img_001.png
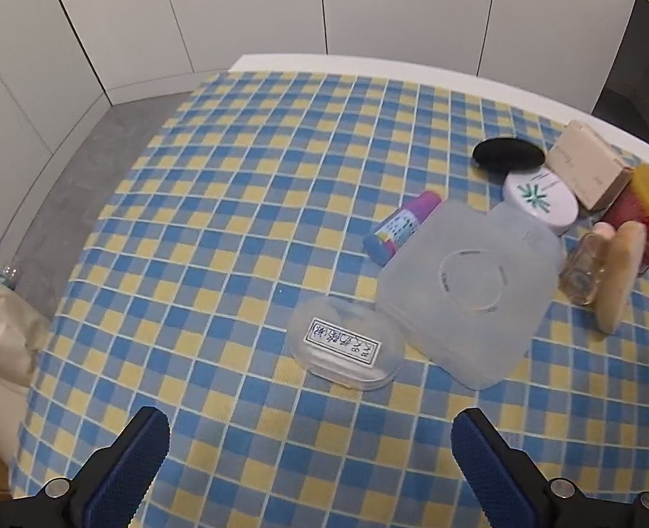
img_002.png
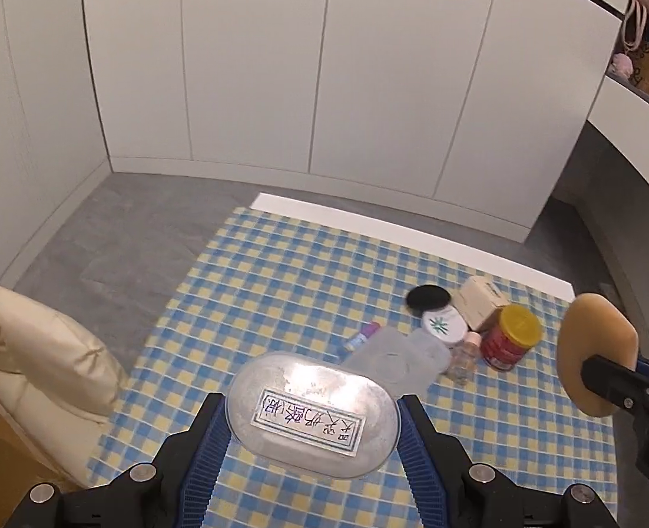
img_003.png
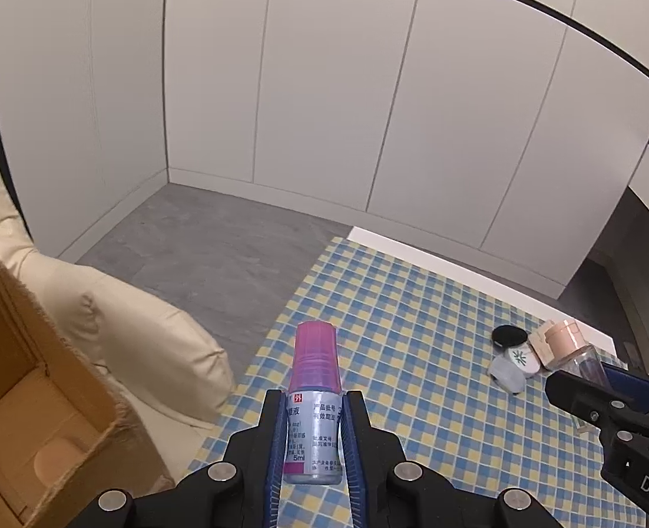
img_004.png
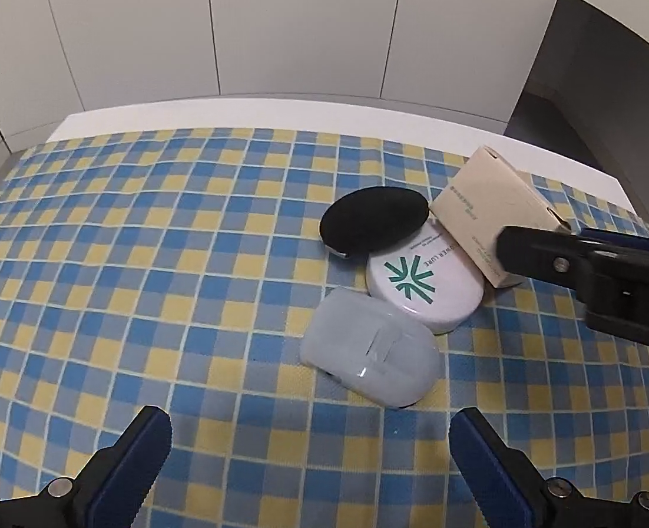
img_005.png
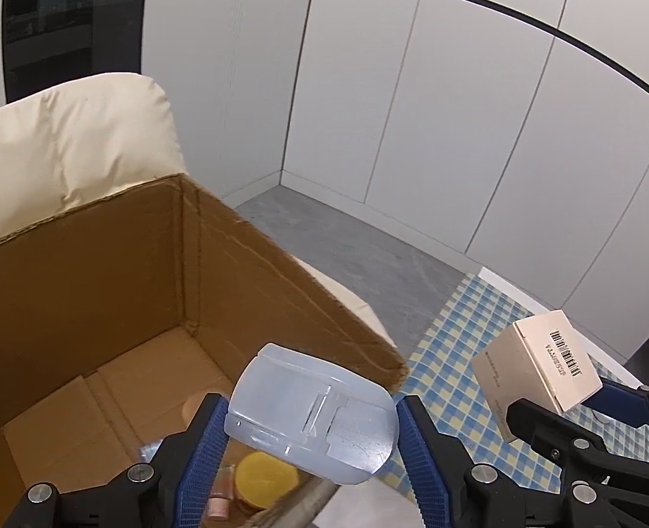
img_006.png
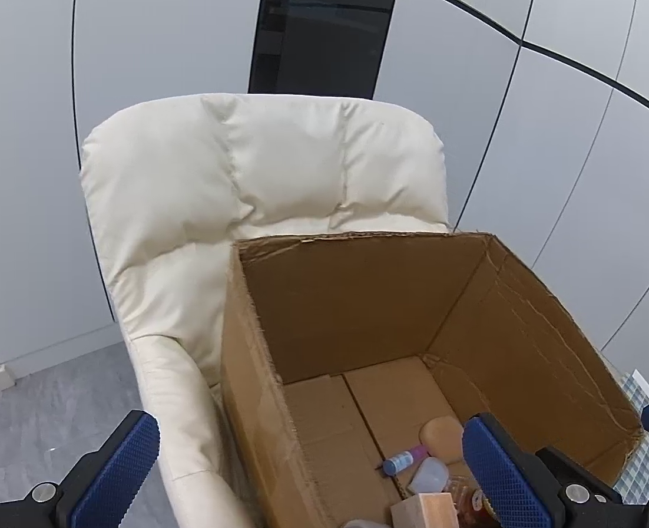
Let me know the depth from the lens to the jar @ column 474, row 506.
The estimated depth of the jar @ column 474, row 506 from the camera is 29.1 cm.
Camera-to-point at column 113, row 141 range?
The point at column 113, row 141 has a depth from the camera of 30.4 cm.
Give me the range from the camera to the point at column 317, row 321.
The depth of the point at column 317, row 321 is 35.2 cm.
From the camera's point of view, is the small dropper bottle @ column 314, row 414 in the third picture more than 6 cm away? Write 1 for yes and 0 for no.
1
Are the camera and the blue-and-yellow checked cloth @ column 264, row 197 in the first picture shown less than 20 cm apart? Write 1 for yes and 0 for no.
0
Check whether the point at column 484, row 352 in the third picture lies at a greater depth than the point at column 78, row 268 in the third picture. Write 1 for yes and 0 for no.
1
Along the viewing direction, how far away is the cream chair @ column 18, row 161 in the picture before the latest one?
The camera sees the cream chair @ column 18, row 161 in the picture before the latest one at a depth of 31.3 cm.
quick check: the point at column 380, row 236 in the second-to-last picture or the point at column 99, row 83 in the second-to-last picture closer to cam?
Measured from the camera, the closer of the point at column 380, row 236 in the second-to-last picture and the point at column 99, row 83 in the second-to-last picture is the point at column 99, row 83 in the second-to-last picture.
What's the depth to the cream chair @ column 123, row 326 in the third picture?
Seen from the camera, the cream chair @ column 123, row 326 in the third picture lies at a depth of 31.8 cm.
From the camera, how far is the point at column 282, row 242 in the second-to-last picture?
The z-distance from the camera to the point at column 282, row 242 in the second-to-last picture is 135.3 cm.
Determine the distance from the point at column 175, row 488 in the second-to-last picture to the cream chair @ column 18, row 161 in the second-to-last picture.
The point at column 175, row 488 in the second-to-last picture and the cream chair @ column 18, row 161 in the second-to-last picture are 46.2 cm apart.
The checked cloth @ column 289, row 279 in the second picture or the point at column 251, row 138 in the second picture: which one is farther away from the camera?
Of the checked cloth @ column 289, row 279 in the second picture and the point at column 251, row 138 in the second picture, the camera is farther from the point at column 251, row 138 in the second picture.
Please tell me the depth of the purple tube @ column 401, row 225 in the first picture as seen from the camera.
By my estimate, the purple tube @ column 401, row 225 in the first picture is 19.5 cm from the camera.
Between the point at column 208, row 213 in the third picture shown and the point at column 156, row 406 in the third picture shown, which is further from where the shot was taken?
Of the point at column 156, row 406 in the third picture shown and the point at column 208, row 213 in the third picture shown, the one with the larger depth is the point at column 208, row 213 in the third picture shown.
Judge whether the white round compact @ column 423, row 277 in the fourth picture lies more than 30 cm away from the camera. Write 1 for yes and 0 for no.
0
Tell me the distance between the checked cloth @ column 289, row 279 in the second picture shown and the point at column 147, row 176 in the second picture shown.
The actual distance between the checked cloth @ column 289, row 279 in the second picture shown and the point at column 147, row 176 in the second picture shown is close to 124.6 cm.
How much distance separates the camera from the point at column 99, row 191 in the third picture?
The scene depth at the point at column 99, row 191 in the third picture is 110.9 cm.
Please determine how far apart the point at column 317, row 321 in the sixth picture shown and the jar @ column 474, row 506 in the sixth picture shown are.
Straight-line distance, the point at column 317, row 321 in the sixth picture shown to the jar @ column 474, row 506 in the sixth picture shown: 26.2 cm.
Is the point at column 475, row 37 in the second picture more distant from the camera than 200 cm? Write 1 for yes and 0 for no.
0
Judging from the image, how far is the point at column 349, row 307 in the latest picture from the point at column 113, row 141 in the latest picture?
The 3D distance between the point at column 349, row 307 in the latest picture and the point at column 113, row 141 in the latest picture comes to 29.5 cm.
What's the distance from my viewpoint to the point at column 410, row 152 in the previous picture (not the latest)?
The depth of the point at column 410, row 152 in the previous picture (not the latest) is 131.0 cm.
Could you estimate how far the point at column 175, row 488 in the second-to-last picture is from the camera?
The scene depth at the point at column 175, row 488 in the second-to-last picture is 6.2 cm.
